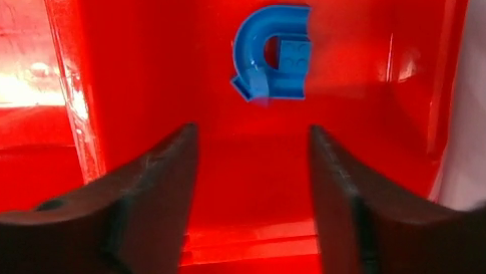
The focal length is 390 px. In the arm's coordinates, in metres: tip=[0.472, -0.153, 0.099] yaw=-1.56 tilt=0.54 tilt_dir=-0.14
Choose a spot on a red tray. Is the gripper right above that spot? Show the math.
Red tray: at (62, 15)
Going straight down, the gripper lands at: (246, 84)
Offset right in the picture ≈ -0.062 m
Offset up in the picture ≈ 0.046 m
Picture right, in the arm's axes = (cos(yaw), sin(yaw)) = (cos(-1.56), sin(-1.56)) = (0.011, -1.000)
Picture up, in the arm's axes = (-sin(yaw), cos(yaw)) = (1.000, 0.011)
Move = offset right · picture right + offset up · picture up = -0.062 · (0.011, -1.000) + 0.046 · (1.000, 0.011) = (0.045, 0.063) m
Goal = tip + move = (0.472, -0.153) + (0.045, 0.063) = (0.517, -0.090) m
Distance to move = √(0.045² + 0.063²) = 0.077 m
Lined up (within 0.02 m)? 0.077 ≥ 0.02, so no
